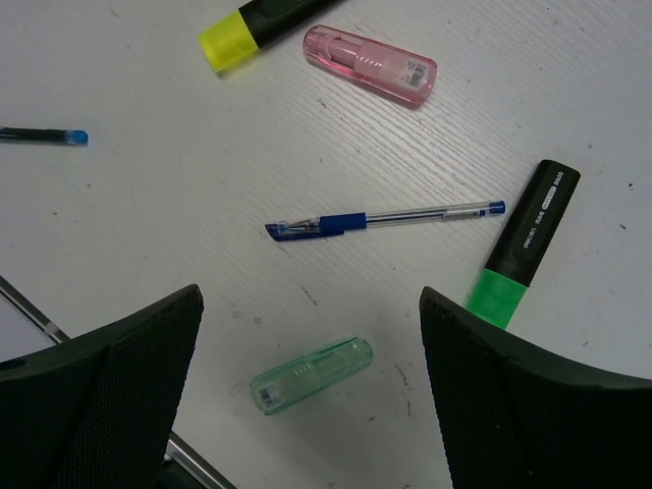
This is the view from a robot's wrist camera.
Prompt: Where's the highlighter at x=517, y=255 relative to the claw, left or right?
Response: Right.

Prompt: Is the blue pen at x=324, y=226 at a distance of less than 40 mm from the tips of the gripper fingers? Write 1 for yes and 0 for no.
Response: 0

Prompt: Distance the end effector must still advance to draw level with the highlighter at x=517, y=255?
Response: 6.3 cm.

